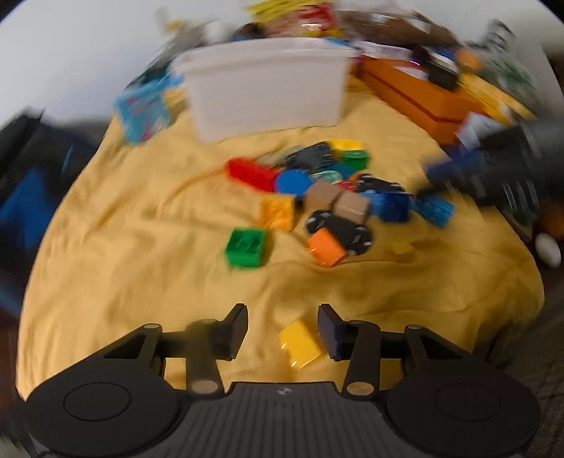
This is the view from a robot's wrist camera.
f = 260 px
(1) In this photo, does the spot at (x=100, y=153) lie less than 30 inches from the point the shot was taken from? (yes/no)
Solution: Yes.
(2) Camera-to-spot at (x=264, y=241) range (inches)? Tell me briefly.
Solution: About 9.6 inches from the camera.
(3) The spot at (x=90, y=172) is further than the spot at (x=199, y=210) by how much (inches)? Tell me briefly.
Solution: It's 1.8 inches deeper.
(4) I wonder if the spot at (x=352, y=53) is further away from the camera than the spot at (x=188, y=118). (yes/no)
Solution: No.
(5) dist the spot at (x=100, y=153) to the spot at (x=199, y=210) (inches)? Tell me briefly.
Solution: approx 10.7 inches
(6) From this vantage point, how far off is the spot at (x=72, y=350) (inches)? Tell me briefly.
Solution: I'd say 7.0 inches.
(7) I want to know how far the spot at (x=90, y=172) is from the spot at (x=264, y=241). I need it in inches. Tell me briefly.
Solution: I'd say 13.1 inches.
